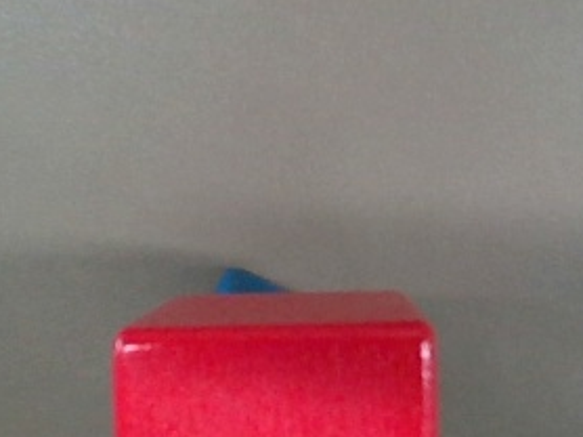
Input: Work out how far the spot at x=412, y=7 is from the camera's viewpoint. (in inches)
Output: Roughly 8.6in from the viewpoint.
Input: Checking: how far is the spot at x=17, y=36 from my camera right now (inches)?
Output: Depth: 8.6in.
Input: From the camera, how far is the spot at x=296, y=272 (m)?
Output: Roughly 0.230m.
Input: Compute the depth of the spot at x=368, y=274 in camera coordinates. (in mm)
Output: I'd estimate 230mm.
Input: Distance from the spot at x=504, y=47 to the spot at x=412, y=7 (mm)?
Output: About 28mm, straight-line.
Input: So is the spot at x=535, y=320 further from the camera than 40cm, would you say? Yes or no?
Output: No.
